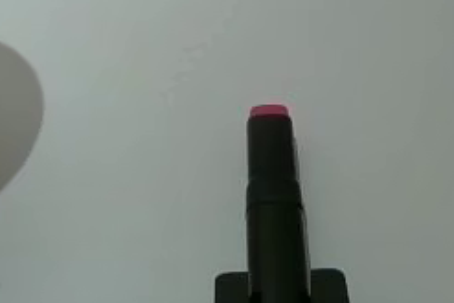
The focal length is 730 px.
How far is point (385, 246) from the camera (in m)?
0.218
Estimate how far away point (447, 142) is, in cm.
24.2
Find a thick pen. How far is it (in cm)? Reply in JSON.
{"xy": [276, 228], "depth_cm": 16.9}
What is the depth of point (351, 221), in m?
0.223
